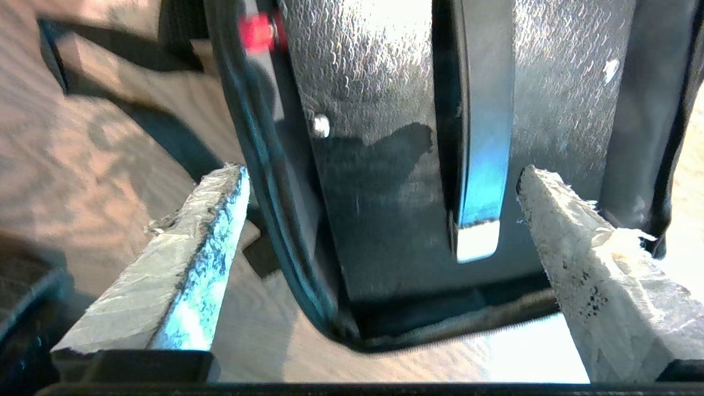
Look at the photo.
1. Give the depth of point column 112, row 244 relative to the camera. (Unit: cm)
It's 32.9 centimetres away.
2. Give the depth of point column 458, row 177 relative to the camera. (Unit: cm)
It's 18.9 centimetres away.
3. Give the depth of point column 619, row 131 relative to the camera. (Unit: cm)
It's 19.5 centimetres away.
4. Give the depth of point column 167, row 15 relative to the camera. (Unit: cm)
It's 25.6 centimetres away.
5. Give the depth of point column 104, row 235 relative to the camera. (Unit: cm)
It's 32.4 centimetres away.
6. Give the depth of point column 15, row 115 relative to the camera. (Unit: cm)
It's 27.2 centimetres away.
